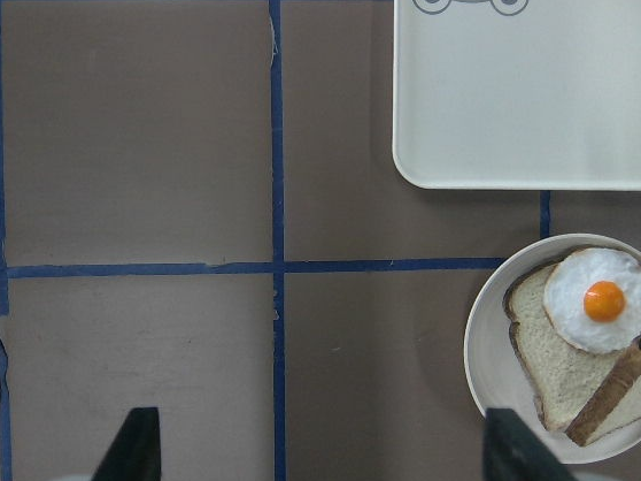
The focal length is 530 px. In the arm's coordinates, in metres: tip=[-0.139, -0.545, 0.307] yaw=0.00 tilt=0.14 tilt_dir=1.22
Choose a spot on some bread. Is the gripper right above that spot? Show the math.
Bread: at (611, 409)
Where the gripper would land: (277, 301)
Error right in the picture ≈ 0.280 m
Error up in the picture ≈ -0.095 m
Picture right, in the arm's axes = (cos(yaw), sin(yaw)) = (cos(0.00), sin(0.00)) = (1.000, 0.000)
Picture up, in the arm's axes = (-sin(yaw), cos(yaw)) = (0.000, 1.000)
Move = error right * picture right + error up * picture up = 0.280 * (1.000, 0.000) + (-0.095) * (0.000, 1.000) = (0.280, -0.095) m
Goal = tip + move = (-0.139, -0.545) + (0.280, -0.095) = (0.141, -0.640) m
Length of the move = sqrt(0.280^2 + (-0.095)^2) = 0.296 m
Lined up (within 0.02 m)? 0.296 >= 0.02, so no
